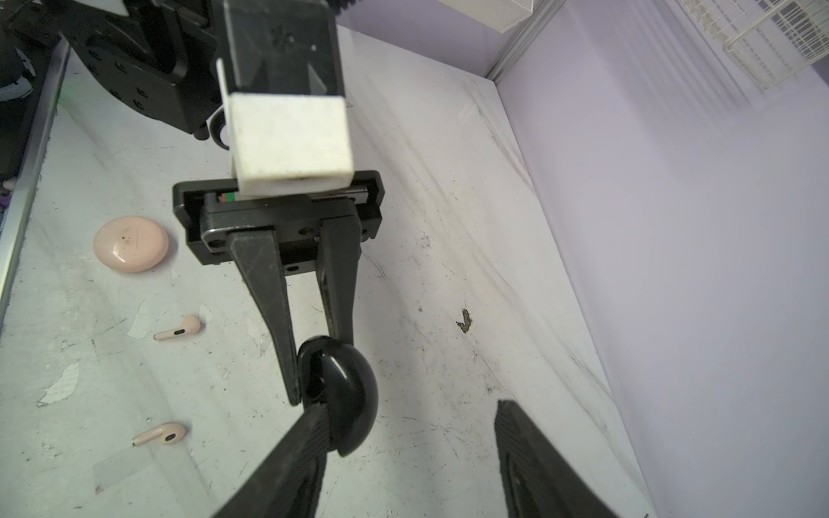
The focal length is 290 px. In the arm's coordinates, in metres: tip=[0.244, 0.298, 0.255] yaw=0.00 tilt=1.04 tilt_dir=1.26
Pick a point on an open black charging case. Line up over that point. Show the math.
Open black charging case: pixel (347, 394)
Where the gripper would land: (367, 419)
Offset right in the picture ≈ -0.011 m
Offset up in the picture ≈ 0.009 m
Picture right, in the arm's axes = (cos(yaw), sin(yaw)) = (cos(0.00), sin(0.00)) = (1.000, 0.000)
Picture up, in the arm's axes = (-sin(yaw), cos(yaw)) = (0.000, 1.000)
Move = offset right · picture right + offset up · picture up = -0.011 · (1.000, 0.000) + 0.009 · (0.000, 1.000) = (-0.011, 0.009) m
New position = tip + move = (0.244, 0.298) + (-0.011, 0.009) = (0.233, 0.307) m
Length of the move = √((-0.011)² + 0.009²) = 0.014 m
Lined up already (within 0.02 m)? 0.014 < 0.02, so yes
